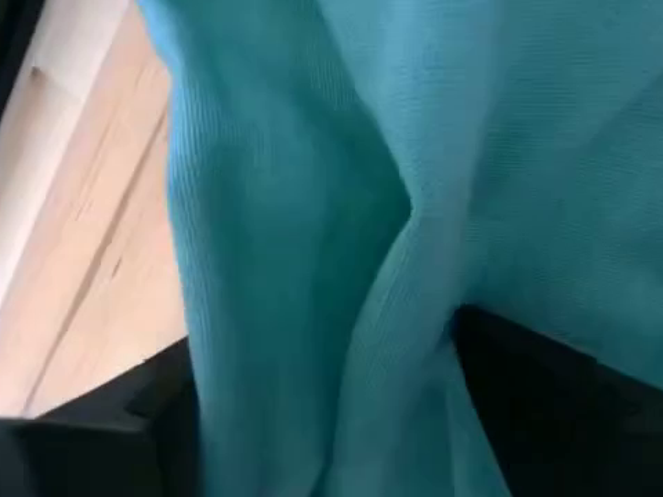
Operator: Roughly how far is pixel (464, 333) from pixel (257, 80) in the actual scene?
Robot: About 0.077 metres, straight-line.
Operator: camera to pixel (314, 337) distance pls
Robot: Close to 0.110 metres.
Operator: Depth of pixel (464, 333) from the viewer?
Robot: That's 0.106 metres.
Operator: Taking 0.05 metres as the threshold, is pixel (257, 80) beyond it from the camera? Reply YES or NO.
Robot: YES.
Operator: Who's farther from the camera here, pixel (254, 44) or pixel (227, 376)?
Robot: That would be pixel (254, 44).
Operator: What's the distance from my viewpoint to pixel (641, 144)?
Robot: It's roughly 0.103 metres from the lens.
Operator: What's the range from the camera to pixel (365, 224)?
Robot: 0.114 metres.
